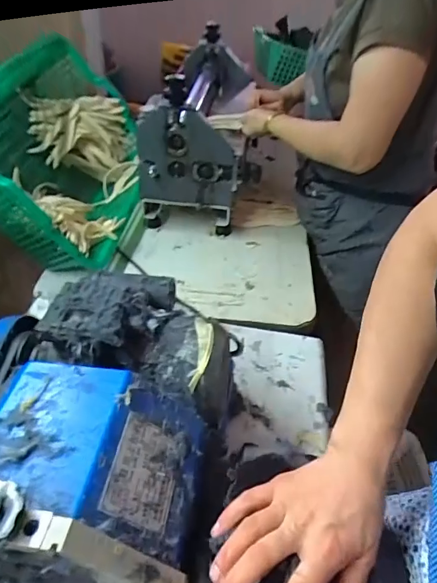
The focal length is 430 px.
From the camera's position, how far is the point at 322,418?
622 mm

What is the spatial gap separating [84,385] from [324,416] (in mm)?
384

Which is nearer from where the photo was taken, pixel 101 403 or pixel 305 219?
pixel 101 403

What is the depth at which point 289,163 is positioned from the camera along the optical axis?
1141 mm

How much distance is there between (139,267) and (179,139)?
258mm

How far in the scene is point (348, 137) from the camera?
0.691m

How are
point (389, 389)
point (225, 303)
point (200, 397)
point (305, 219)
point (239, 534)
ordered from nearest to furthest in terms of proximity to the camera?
point (239, 534), point (389, 389), point (200, 397), point (225, 303), point (305, 219)

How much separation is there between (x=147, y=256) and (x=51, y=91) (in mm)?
499

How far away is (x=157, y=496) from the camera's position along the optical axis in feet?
1.116

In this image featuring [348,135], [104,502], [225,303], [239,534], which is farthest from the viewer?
[225,303]

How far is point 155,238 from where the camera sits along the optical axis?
0.918 m

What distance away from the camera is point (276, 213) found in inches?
37.91

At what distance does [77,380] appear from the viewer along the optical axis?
1.231 feet

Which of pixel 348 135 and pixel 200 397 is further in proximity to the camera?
pixel 348 135

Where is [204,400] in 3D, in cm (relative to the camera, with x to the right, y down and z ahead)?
(-1.5, 11.2, 44.1)

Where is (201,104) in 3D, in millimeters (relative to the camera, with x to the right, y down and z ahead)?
(-31, -338, 774)

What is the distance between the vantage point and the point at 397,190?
768mm

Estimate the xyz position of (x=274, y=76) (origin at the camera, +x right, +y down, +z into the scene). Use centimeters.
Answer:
(15.1, -58.0, 115.1)

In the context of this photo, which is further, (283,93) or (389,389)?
(283,93)

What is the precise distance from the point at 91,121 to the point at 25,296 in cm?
45.8

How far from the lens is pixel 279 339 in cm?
72.1

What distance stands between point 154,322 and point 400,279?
0.252 meters

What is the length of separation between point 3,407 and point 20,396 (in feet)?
0.050
